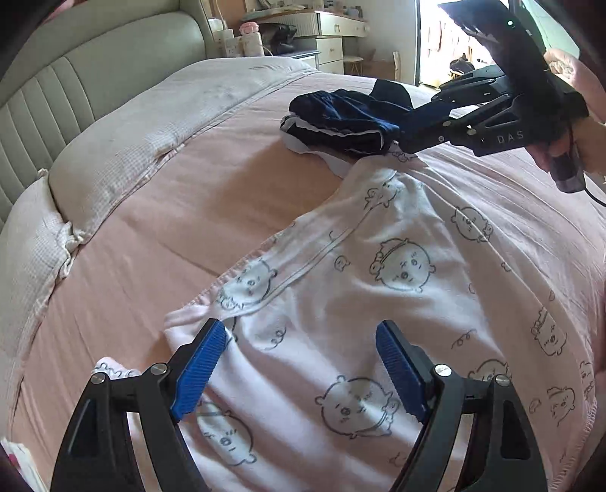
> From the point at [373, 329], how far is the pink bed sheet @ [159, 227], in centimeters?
23.2 cm
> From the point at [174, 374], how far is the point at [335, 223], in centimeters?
14.1 cm
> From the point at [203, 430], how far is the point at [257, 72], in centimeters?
63.4 cm
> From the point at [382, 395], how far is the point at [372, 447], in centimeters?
3.1 cm
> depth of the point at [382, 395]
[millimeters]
104 mm
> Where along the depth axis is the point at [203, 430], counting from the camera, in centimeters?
9.5 cm
